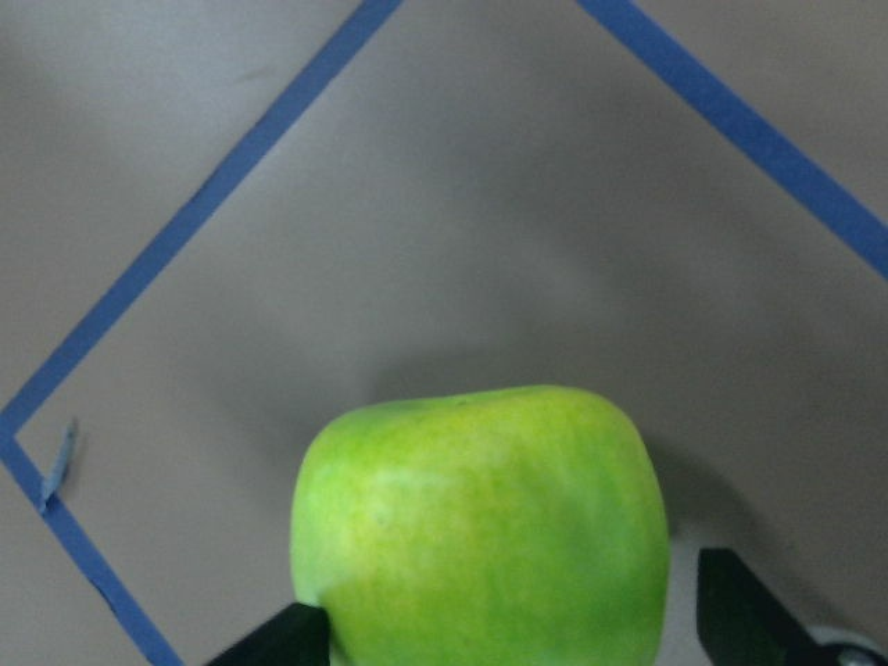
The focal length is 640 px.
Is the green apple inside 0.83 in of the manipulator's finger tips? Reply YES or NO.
NO

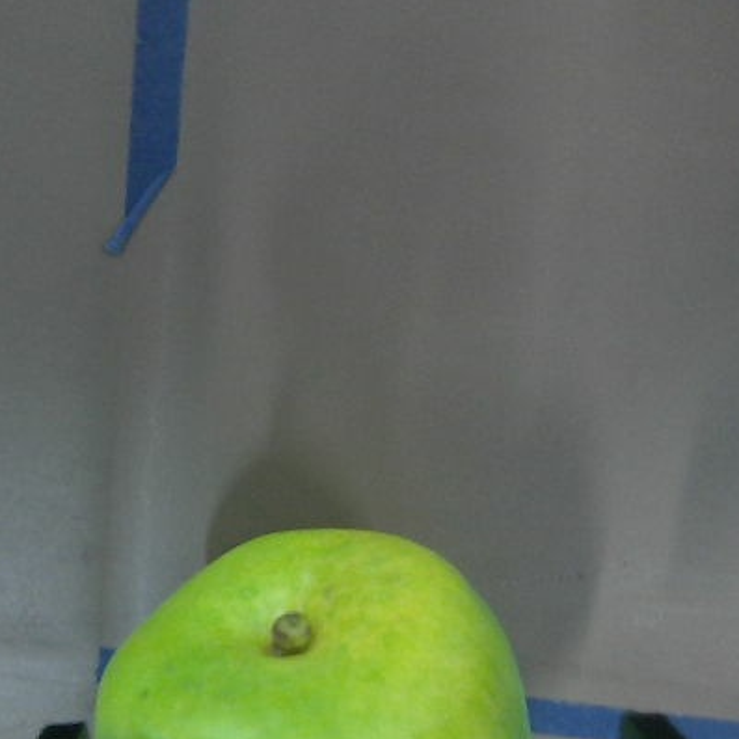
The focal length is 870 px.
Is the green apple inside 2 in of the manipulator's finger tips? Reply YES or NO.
YES

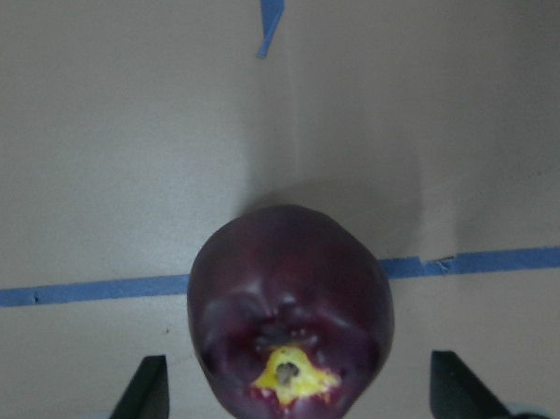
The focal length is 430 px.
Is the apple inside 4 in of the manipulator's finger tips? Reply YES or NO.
YES

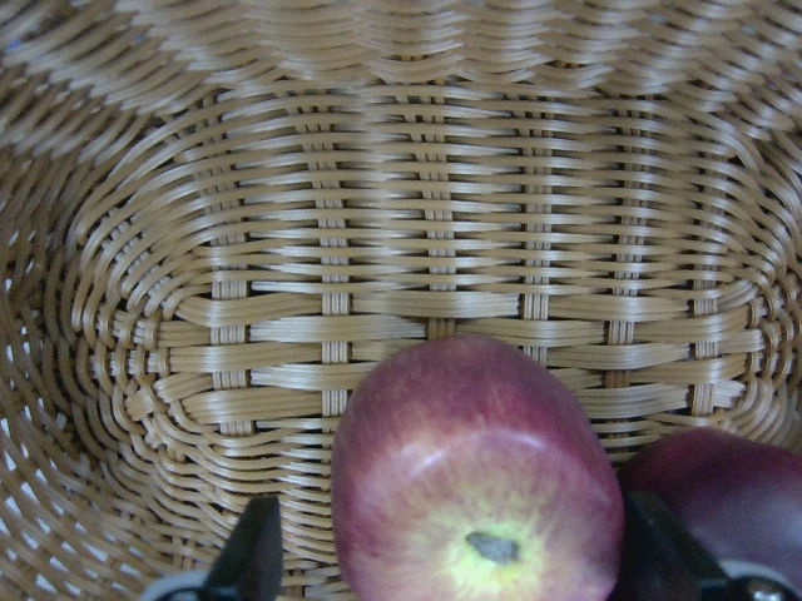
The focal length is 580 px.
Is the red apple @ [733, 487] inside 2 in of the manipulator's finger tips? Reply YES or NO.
NO

